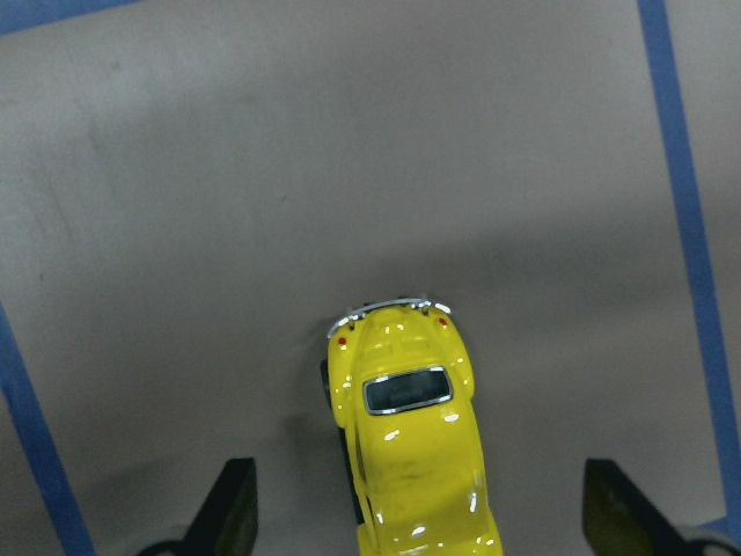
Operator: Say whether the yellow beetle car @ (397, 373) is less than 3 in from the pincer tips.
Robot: Yes
